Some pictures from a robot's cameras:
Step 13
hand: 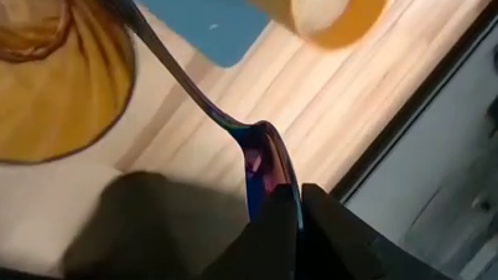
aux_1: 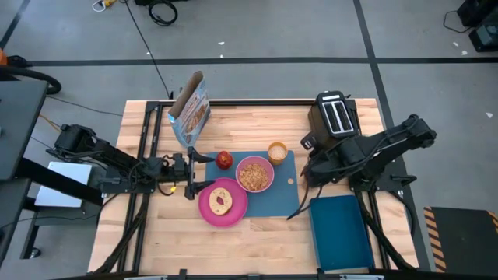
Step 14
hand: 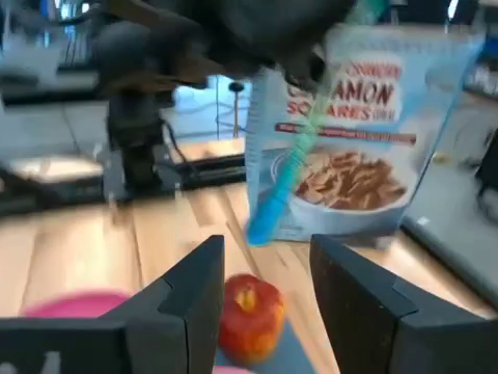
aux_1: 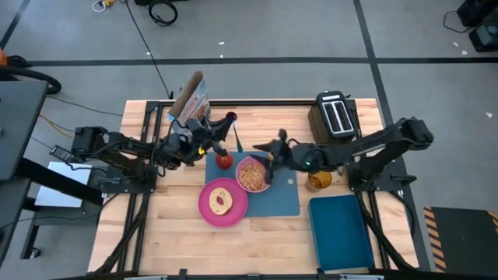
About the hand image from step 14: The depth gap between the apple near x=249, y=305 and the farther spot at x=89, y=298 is 0.058 m.
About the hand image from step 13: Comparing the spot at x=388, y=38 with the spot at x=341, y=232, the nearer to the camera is the spot at x=341, y=232.
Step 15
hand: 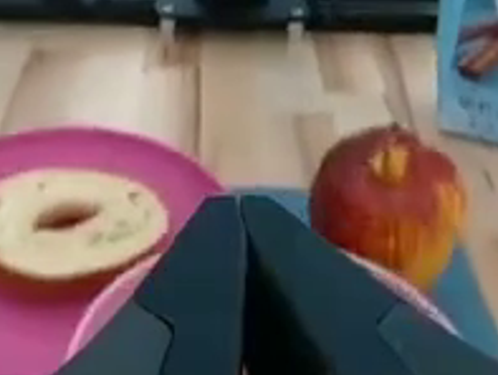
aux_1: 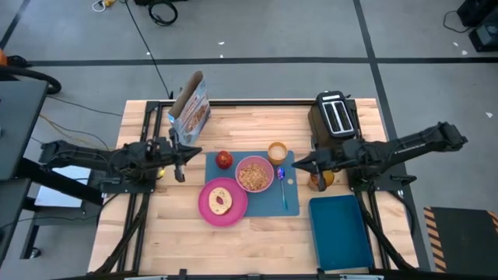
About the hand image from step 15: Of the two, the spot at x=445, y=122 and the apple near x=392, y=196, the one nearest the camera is the apple near x=392, y=196.
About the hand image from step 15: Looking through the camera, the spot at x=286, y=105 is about 0.599 m away.
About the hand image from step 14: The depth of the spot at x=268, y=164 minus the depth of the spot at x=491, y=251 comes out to -1.305 m.
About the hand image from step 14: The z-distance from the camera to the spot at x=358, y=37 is 0.335 m.
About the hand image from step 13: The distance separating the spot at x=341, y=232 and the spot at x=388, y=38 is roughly 0.394 m.
